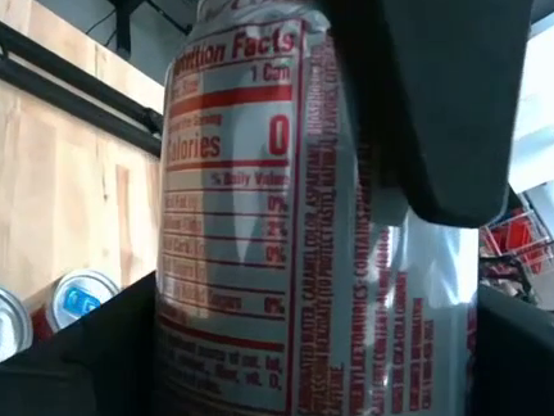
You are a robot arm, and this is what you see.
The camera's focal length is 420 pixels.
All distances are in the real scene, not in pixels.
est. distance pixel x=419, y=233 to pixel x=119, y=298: 57 mm
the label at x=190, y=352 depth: 68 mm
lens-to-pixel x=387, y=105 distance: 63 mm
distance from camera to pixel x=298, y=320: 63 mm
